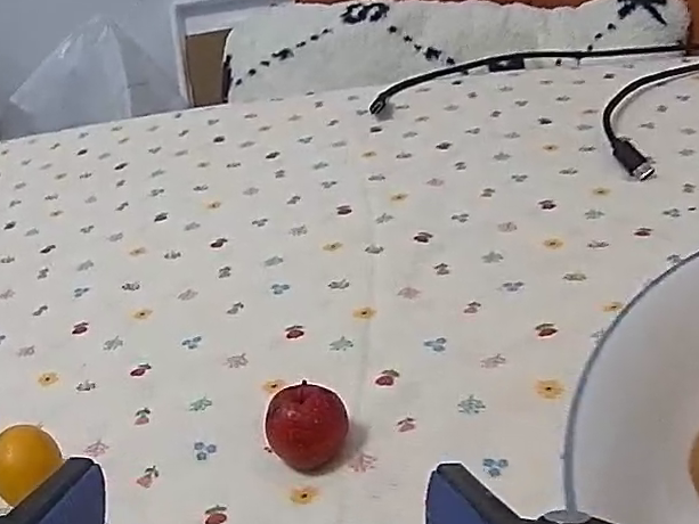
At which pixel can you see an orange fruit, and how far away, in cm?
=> (22, 459), 25cm
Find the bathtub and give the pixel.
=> I'd need a view that shows the bathtub, and this one doesn't.
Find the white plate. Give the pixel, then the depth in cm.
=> (695, 304), 22cm
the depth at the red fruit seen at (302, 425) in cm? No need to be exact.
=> Approximately 24cm.
